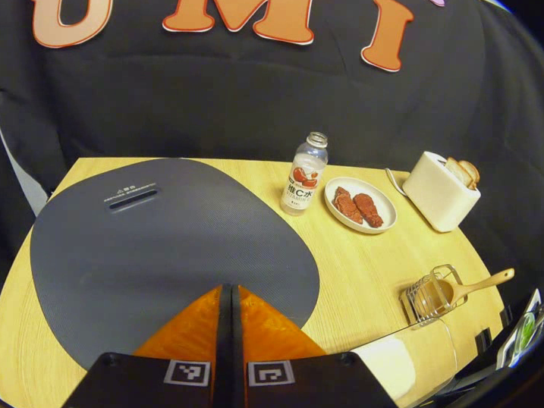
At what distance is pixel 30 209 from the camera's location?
0.60m

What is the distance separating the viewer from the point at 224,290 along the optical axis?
13.6 centimetres

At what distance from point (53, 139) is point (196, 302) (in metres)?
0.82

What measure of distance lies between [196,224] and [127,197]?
7.1 centimetres

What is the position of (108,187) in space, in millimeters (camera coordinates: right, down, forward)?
(-150, -16, 186)

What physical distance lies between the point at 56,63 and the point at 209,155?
0.53 meters

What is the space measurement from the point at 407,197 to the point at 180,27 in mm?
798

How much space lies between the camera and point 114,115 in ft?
1.59

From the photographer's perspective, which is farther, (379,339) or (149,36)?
(149,36)

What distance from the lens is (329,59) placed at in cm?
48.9

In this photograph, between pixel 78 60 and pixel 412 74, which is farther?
pixel 412 74

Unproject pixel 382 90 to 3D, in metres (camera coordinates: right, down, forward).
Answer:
(0.338, -0.359, 0.583)

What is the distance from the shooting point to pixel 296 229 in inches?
18.46

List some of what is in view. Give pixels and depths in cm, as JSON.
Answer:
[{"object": "rice cooker lid", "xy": [130, 193], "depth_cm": 18.9}]

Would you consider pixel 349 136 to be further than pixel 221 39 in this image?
Yes

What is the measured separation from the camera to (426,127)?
2.356 feet

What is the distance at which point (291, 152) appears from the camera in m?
0.69

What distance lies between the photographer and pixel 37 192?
603 mm
